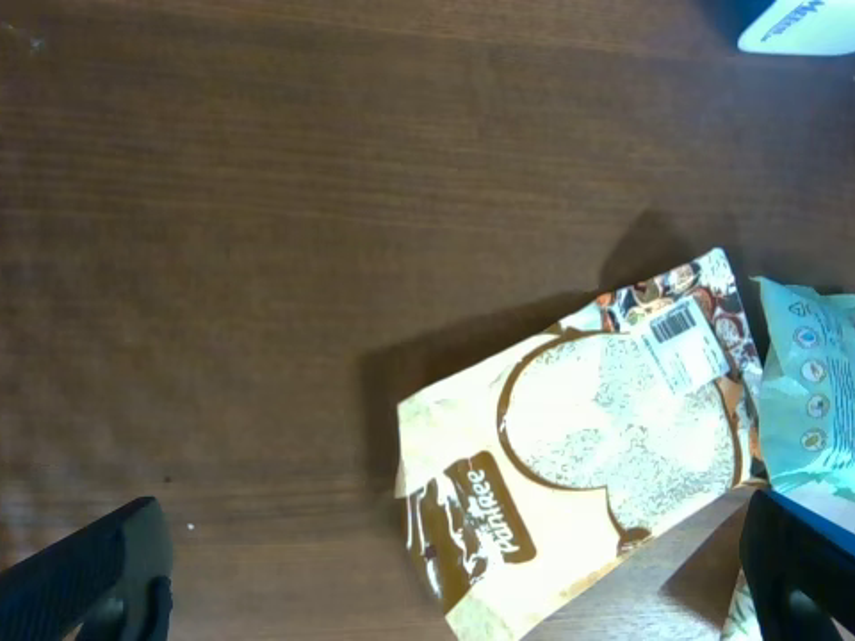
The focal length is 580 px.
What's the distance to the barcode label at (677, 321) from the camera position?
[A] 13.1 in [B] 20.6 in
[A] 13.1 in
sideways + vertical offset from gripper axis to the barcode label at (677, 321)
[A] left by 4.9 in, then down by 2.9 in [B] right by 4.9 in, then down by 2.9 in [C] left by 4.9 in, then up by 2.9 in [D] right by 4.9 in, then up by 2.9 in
[B] right by 4.9 in, then down by 2.9 in
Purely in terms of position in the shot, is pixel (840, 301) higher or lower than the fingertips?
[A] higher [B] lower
[A] higher
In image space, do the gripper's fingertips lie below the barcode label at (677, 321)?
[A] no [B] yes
[B] yes
